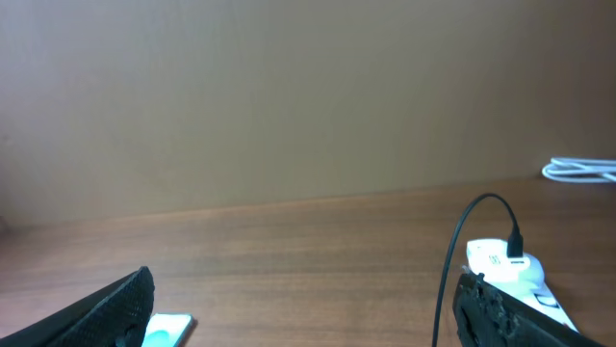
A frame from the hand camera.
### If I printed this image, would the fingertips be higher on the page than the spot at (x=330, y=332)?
Yes.

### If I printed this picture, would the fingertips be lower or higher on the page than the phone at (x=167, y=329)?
Higher.

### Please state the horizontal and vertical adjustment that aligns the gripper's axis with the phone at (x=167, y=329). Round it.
18 centimetres left, 29 centimetres down.

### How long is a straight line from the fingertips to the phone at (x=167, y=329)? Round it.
41 centimetres.

